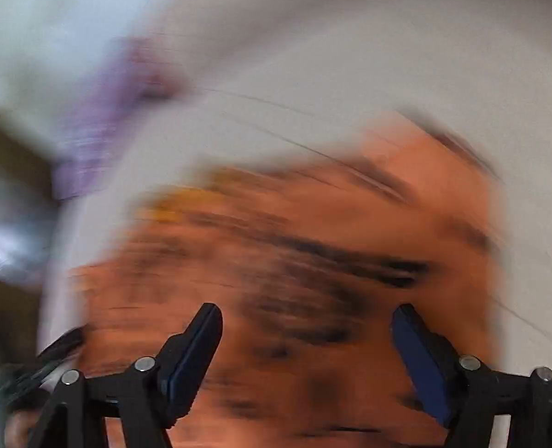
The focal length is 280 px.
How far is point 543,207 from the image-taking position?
0.112 meters

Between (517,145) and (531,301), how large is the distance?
0.107 metres

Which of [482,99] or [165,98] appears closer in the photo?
[482,99]

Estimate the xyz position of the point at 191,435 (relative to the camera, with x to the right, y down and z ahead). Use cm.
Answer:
(-6.3, 14.6, 15.2)

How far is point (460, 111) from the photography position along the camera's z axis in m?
0.176

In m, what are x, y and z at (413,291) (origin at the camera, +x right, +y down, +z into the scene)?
(0.070, 0.035, 0.130)

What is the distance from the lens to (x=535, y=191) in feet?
0.391

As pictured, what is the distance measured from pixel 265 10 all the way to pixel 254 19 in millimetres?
27

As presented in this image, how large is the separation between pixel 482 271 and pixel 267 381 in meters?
0.135

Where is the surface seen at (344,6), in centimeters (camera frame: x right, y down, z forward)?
(10.9, -38.2, 38.0)

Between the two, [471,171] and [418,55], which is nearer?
[471,171]

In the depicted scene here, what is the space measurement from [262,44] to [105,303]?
508mm

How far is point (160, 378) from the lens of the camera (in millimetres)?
72

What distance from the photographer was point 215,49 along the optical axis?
494 millimetres

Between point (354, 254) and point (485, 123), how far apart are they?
0.141 meters

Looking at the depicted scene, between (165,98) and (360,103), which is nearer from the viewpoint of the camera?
(360,103)

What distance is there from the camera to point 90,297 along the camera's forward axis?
1.088 feet

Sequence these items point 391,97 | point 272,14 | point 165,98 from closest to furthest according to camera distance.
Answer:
point 391,97 → point 272,14 → point 165,98

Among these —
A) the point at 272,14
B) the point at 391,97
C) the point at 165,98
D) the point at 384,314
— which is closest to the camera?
the point at 384,314

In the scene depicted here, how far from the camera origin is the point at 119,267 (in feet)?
1.031

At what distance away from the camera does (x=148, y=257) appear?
0.925ft

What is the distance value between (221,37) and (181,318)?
51.8 cm

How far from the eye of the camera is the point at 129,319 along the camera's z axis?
253 millimetres
